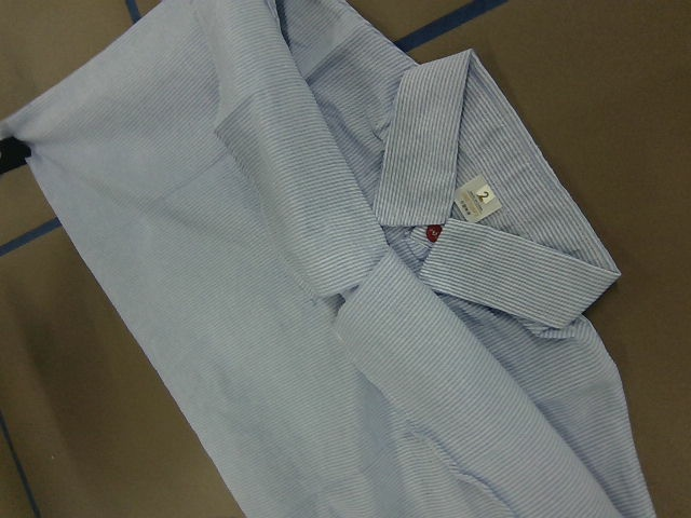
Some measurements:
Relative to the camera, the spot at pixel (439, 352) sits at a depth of 29 centimetres.
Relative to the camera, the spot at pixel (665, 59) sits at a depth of 28 centimetres.
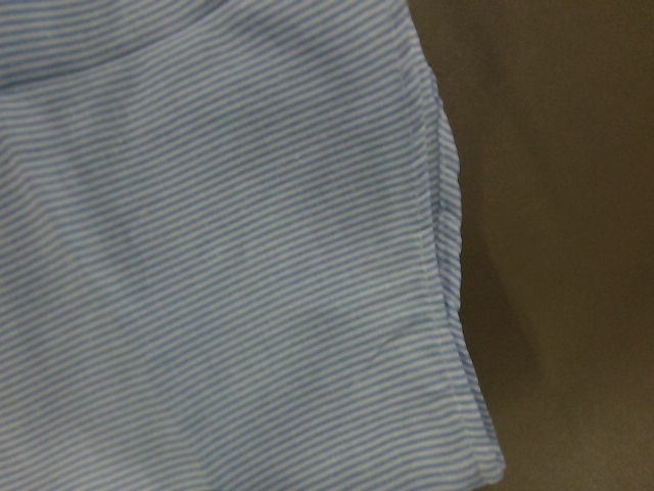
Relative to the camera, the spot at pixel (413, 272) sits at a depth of 15 centimetres.
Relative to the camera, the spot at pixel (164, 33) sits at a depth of 15 centimetres.
